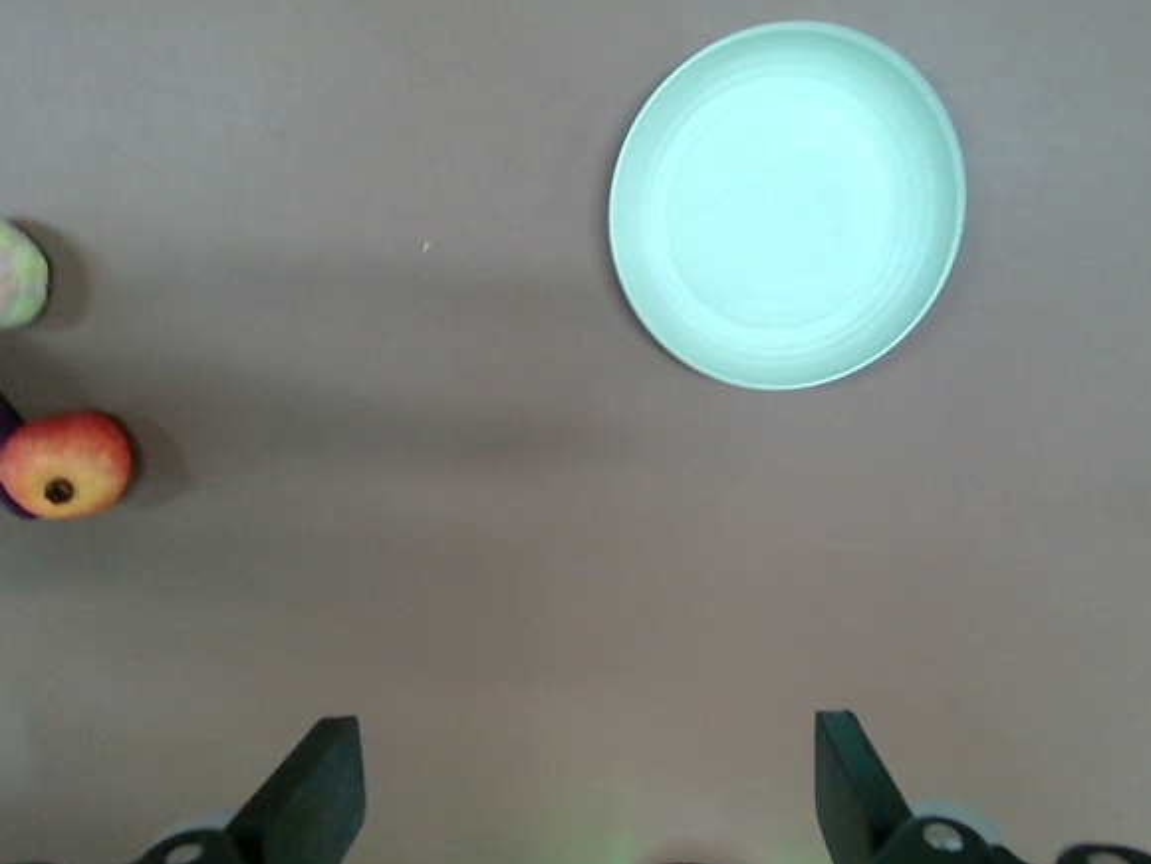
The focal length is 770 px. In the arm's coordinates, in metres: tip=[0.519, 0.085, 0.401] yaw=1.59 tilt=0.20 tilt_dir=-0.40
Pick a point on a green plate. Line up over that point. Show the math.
Green plate: at (788, 205)
Going straight down, the gripper lands at: (663, 366)
Offset right in the image ≈ 0.083 m
Offset up in the image ≈ 0.108 m
Image right, in the arm's axes = (cos(yaw), sin(yaw)) = (cos(1.59), sin(1.59)) = (-0.019, 1.000)
Image up, in the arm's axes = (-sin(yaw), cos(yaw)) = (-1.000, -0.019)
Move = offset right × image right + offset up × image up = 0.083 × (-0.019, 1.000) + 0.108 × (-1.000, -0.019) = (-0.110, 0.081) m
New position = tip + move = (0.519, 0.085) + (-0.110, 0.081) = (0.409, 0.166) m
Length of the move = √((-0.110)² + 0.081²) = 0.137 m
Lined up before the move (within 0.02 m)? 0.137 ≥ 0.02, so no
